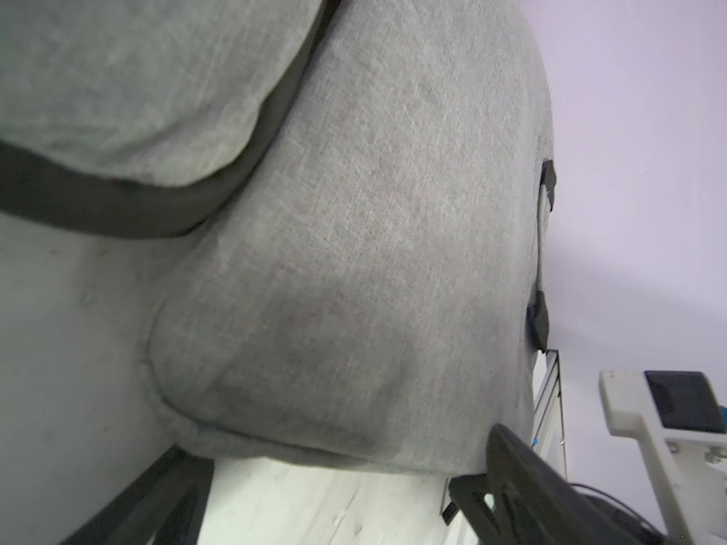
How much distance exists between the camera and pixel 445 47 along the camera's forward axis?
0.140m

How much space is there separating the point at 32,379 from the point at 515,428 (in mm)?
248

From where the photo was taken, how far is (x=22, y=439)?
6.7cm

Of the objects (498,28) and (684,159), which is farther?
(684,159)

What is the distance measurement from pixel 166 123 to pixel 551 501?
10.9cm

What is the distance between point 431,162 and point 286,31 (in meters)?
0.076

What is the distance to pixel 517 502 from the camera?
8.3cm

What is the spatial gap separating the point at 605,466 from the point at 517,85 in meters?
0.600

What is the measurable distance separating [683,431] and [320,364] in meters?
0.212

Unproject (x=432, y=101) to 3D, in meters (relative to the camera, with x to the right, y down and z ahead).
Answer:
(0.030, -0.069, 0.133)

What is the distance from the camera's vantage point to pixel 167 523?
0.238 ft

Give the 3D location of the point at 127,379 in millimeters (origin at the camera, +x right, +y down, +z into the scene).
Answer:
(-64, 27, 82)

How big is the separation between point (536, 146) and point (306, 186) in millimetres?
267

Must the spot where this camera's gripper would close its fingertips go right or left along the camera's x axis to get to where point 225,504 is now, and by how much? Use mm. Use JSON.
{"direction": "left", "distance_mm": 44}

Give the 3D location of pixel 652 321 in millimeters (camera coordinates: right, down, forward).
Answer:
(401, 64, 435)

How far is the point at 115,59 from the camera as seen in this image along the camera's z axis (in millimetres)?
50

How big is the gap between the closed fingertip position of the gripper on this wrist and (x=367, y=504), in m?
0.086

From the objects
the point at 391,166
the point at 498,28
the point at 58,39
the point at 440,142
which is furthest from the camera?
the point at 498,28

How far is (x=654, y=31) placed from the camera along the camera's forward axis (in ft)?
1.208

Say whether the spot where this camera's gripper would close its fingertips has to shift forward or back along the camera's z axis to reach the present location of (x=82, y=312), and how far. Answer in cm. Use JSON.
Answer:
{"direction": "back", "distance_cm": 2.1}

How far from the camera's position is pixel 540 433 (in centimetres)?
42.7

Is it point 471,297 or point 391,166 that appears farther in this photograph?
point 471,297

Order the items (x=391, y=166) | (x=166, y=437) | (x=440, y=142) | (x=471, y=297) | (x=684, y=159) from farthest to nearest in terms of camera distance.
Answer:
(x=684, y=159), (x=471, y=297), (x=440, y=142), (x=391, y=166), (x=166, y=437)

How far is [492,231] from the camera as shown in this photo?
18.8 centimetres

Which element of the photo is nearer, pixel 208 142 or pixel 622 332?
pixel 208 142

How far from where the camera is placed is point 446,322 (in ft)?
0.481

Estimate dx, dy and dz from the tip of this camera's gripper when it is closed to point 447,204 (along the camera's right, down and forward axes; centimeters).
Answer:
(4.2, -8.0, 5.0)
